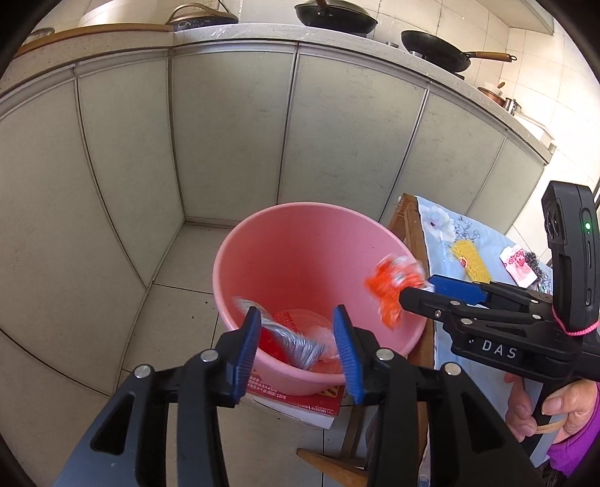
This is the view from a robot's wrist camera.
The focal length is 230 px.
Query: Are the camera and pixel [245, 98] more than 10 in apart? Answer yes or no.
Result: Yes.
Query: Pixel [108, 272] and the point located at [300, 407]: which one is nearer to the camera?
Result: Of pixel [108, 272] and the point located at [300, 407], the lower depth value goes to the point located at [300, 407].
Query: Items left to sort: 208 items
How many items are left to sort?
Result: 208 items
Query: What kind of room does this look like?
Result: It looks like a kitchen with a tiled floor and pale cabinets.
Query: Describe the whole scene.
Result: A hand-held gripper marked DAS holds a crumpled orange-red item over a pink bucket that already has some trash-like items in it. To the right, a small wooden piece of furniture is covered with a blue cloth with a yellow item and a packet on it. Behind are pale cabinets with pans on the countertop.
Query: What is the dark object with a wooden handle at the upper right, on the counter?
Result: A frying pan
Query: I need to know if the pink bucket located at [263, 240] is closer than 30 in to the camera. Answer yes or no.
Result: Yes.
